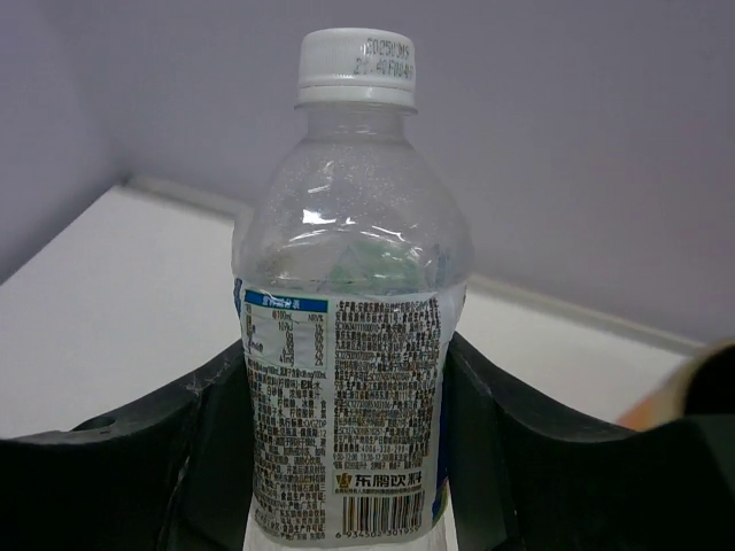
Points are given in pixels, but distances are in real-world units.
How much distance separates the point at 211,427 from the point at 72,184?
787mm

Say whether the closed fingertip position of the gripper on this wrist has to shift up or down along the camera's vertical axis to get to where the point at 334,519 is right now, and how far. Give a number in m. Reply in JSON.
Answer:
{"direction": "down", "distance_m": 0.040}

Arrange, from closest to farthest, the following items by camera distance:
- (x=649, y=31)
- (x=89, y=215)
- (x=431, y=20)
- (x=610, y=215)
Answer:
(x=649, y=31) → (x=431, y=20) → (x=610, y=215) → (x=89, y=215)

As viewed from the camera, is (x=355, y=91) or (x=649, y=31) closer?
(x=355, y=91)

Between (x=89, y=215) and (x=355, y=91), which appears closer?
(x=355, y=91)

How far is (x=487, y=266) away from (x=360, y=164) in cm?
59.7

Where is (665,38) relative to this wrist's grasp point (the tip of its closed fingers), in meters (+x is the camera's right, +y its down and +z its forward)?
(0.275, -0.239, 0.260)

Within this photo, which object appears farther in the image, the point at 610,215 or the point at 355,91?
the point at 610,215

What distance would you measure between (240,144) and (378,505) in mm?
678

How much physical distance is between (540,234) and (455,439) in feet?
1.81

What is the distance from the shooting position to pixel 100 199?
0.76m

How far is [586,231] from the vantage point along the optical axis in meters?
0.58

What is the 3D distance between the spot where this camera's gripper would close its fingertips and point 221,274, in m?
0.56

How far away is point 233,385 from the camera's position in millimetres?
103

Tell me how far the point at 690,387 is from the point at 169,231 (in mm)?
694

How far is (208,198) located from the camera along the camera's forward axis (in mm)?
778

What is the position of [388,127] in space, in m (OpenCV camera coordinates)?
(0.005, -0.041, 0.125)

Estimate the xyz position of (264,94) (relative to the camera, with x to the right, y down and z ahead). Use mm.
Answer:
(-144, -253, 621)

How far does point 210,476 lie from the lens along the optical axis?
0.09 m

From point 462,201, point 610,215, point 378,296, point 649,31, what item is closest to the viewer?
point 378,296

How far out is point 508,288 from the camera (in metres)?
0.68

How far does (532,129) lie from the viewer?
1.693 feet

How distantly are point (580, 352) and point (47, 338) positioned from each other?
702 millimetres

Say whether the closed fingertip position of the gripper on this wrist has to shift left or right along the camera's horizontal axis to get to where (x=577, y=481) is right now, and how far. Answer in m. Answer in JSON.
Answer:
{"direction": "right", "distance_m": 0.029}

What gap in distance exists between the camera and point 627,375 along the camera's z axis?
0.59m

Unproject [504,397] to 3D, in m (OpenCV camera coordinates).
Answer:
(0.026, 0.023, 0.087)

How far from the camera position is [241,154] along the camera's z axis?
718mm
